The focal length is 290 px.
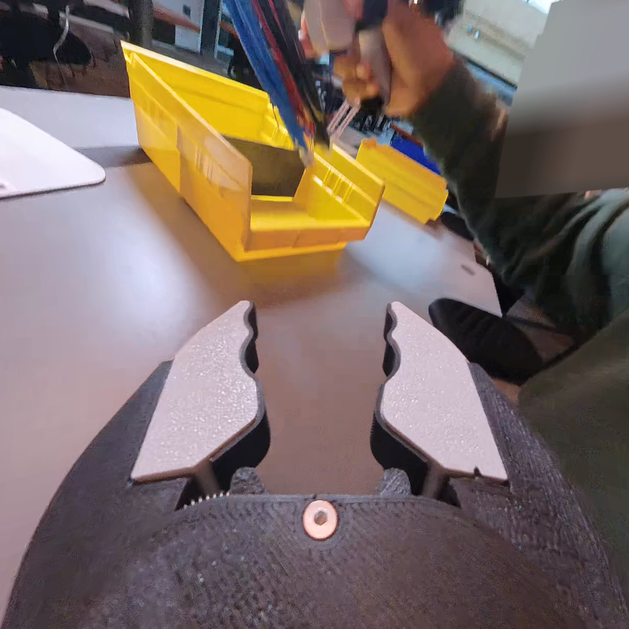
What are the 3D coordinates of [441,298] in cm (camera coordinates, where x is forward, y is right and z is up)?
(41.2, 18.5, 2.1)

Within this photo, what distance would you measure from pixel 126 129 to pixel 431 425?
56.3 cm

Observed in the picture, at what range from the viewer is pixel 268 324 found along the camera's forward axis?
0.877 feet

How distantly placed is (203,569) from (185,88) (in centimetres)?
53.0

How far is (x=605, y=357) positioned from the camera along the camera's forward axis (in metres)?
0.27

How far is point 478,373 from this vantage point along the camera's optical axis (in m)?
0.09

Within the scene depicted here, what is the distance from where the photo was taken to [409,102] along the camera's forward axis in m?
0.31

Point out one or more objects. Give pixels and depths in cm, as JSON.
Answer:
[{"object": "yellow bin", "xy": [239, 189], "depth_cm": 26.4}, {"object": "grey table", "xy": [73, 278], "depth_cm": 22.3}]

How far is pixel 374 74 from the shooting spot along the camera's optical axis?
302 millimetres

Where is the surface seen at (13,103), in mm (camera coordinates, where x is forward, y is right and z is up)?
(366, -363, 253)

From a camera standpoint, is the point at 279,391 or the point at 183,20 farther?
the point at 183,20

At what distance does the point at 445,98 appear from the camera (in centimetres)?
30.1

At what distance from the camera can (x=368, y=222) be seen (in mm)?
407

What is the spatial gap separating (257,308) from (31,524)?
193 millimetres

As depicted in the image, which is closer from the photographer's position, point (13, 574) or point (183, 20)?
point (13, 574)

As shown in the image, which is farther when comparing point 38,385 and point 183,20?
point 183,20

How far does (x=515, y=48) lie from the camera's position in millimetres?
4930

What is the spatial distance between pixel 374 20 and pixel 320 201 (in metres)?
0.22
